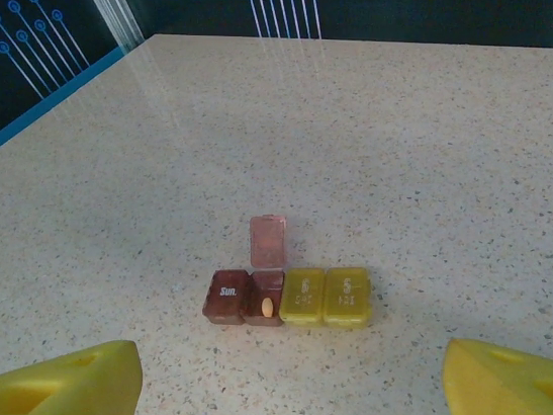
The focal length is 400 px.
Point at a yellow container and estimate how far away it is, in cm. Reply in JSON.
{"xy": [347, 296], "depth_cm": 26.1}
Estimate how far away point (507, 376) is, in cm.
7.1
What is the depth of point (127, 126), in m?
0.54
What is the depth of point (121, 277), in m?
0.35
